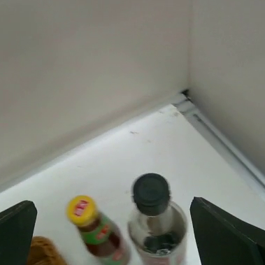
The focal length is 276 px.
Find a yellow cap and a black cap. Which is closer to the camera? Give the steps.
Yellow cap: at (82, 210), depth ≈ 29.1 cm
Black cap: at (151, 192), depth ≈ 22.1 cm
Comparison: 22.1 < 29.1
Answer: black cap
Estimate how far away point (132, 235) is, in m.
0.288
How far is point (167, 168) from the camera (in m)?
0.522
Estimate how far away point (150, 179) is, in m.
0.227
